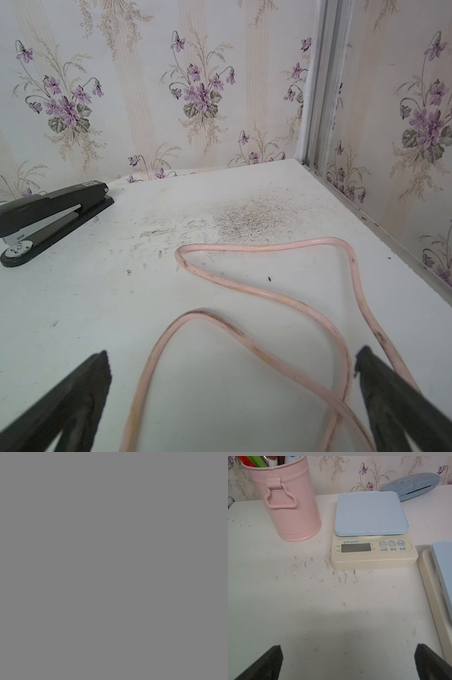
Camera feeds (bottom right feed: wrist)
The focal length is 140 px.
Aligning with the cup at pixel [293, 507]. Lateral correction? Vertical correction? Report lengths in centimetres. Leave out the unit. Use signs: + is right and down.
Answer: [-8.6, -7.9]
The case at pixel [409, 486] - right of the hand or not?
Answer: Yes.
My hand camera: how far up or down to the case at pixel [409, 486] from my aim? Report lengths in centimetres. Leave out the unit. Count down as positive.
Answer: -11.5
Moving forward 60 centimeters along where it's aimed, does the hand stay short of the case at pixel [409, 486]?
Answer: No.
